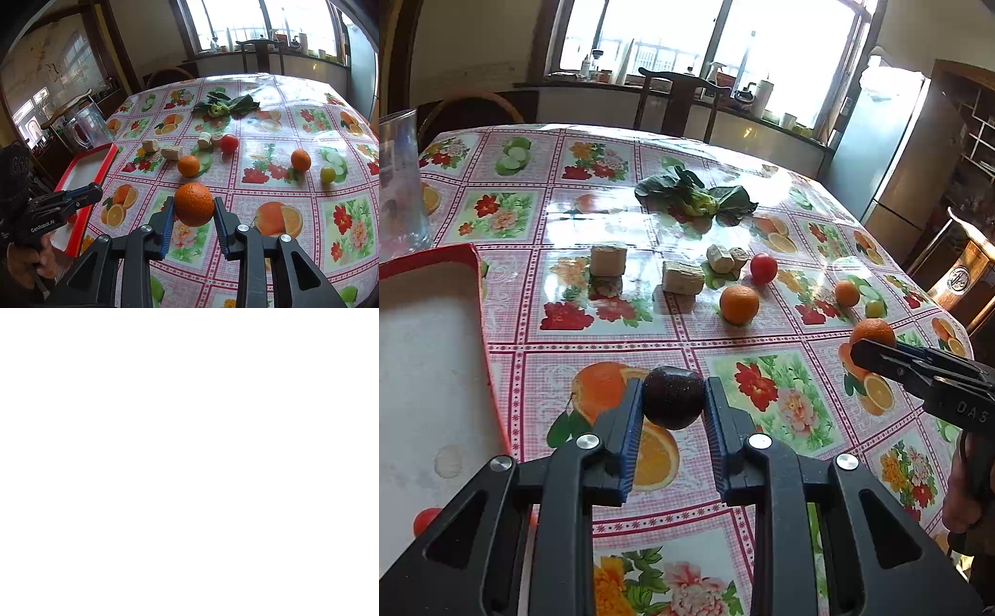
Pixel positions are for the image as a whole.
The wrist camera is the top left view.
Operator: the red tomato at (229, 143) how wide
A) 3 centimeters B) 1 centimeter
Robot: A)
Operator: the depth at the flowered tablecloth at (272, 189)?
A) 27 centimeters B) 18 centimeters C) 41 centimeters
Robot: B)
